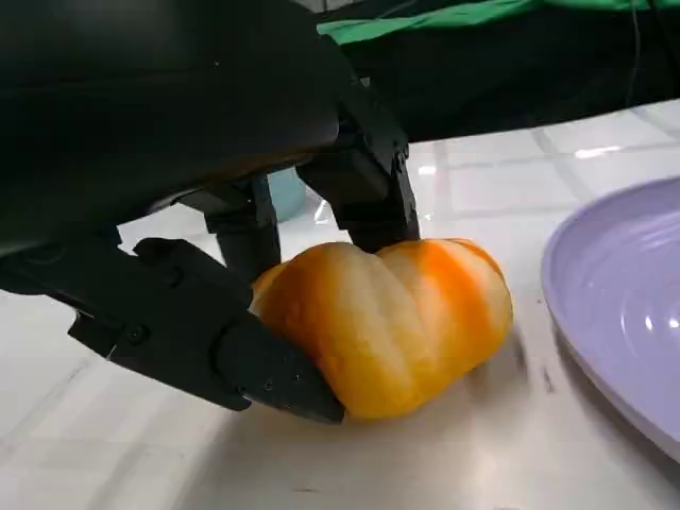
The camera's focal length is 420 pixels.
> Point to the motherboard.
No motherboard in view, so I can't say.
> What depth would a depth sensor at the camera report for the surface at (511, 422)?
approximately 5.4in
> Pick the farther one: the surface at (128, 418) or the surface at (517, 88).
the surface at (517, 88)
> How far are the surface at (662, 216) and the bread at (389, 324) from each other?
approximately 6.7in
